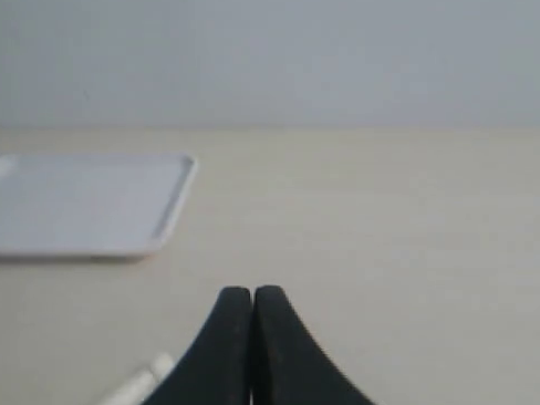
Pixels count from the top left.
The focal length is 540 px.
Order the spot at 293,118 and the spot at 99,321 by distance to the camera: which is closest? The spot at 99,321
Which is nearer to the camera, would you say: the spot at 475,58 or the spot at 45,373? The spot at 45,373
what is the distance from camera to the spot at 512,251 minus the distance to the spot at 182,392 39.0 cm
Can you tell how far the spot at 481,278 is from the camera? 44.2 cm
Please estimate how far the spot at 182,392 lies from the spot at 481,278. 40.7 cm
